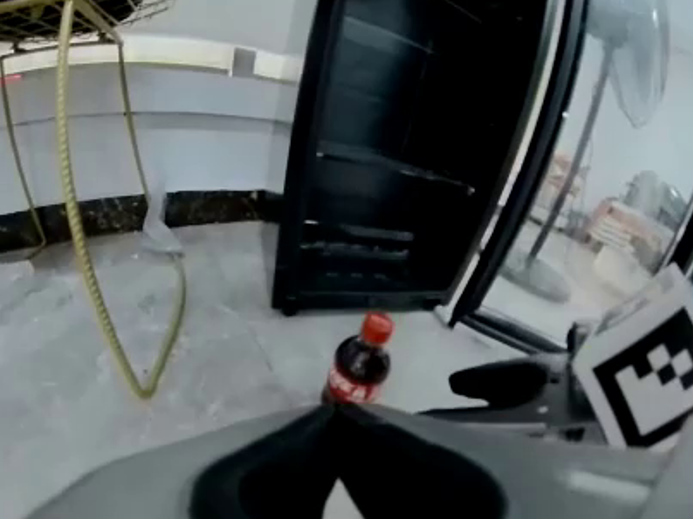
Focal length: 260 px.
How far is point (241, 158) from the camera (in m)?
0.682
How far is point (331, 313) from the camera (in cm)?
48.7
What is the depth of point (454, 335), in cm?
49.2
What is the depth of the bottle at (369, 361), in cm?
26.9
